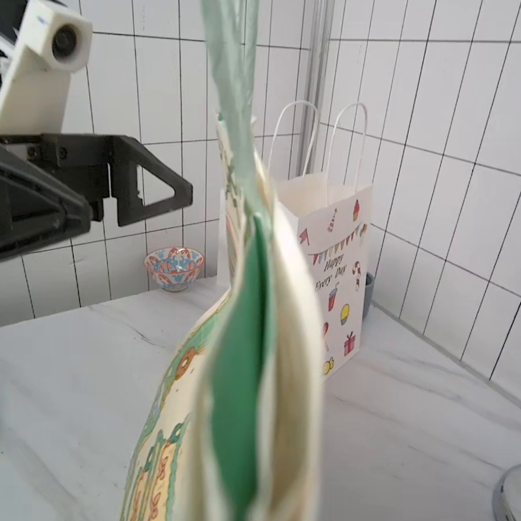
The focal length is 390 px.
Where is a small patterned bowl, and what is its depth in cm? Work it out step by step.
Position in the image: (174, 266)
Edge pixels: (156, 281), (190, 248)
Span in pixels = √((190 − 156)² + (281 − 248)²) = 47 px
Actual span ≈ 10.0 cm
Distance from the camera = focal length × actual span / span in pixels = 390 × 10.0 / 47 = 83.0 cm
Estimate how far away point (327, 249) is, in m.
0.49
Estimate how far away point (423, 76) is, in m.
0.65
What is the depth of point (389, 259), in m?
0.78
